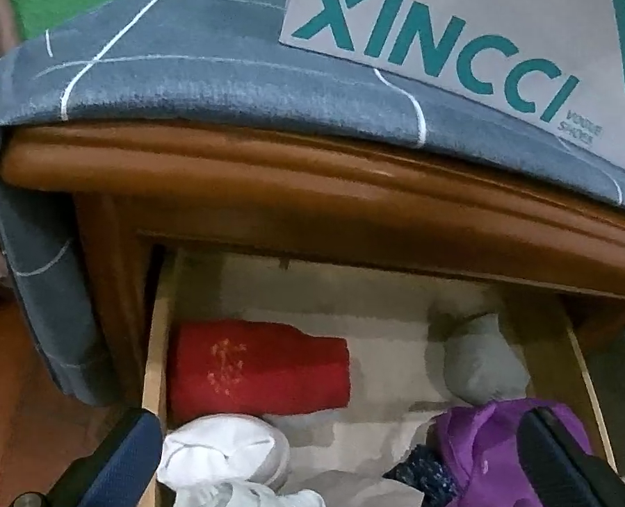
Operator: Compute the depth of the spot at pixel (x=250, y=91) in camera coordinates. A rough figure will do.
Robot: The camera is 5 in from the spot at pixel (x=250, y=91).
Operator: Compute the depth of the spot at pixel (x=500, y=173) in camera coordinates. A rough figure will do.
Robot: The camera is 7 in from the spot at pixel (x=500, y=173).
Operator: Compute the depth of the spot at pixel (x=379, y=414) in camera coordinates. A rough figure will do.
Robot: The camera is 13 in from the spot at pixel (x=379, y=414).
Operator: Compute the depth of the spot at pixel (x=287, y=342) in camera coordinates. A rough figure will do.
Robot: The camera is 10 in from the spot at pixel (x=287, y=342).
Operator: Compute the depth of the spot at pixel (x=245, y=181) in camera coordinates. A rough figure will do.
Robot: The camera is 6 in from the spot at pixel (x=245, y=181).
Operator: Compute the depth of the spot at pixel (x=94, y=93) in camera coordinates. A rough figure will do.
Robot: The camera is 5 in from the spot at pixel (x=94, y=93).
